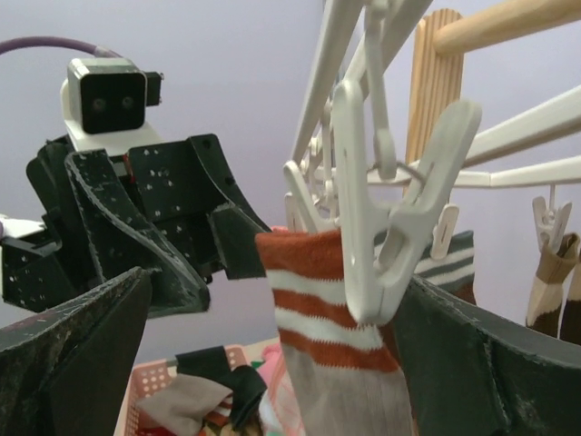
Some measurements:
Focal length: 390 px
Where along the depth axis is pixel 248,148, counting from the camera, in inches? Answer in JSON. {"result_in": 34.3}
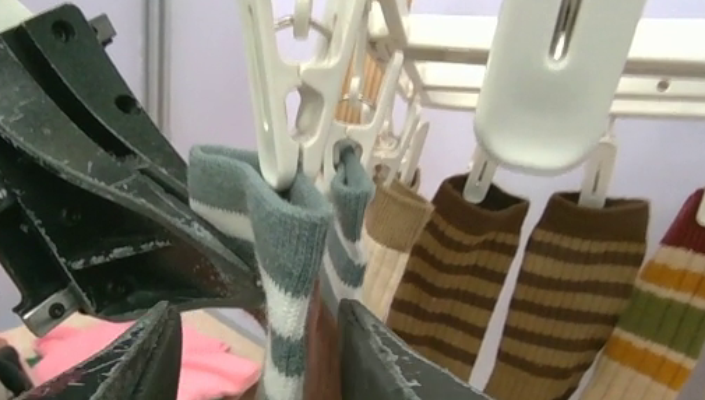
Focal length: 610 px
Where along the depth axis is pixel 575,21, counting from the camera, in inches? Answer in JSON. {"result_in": 4.7}
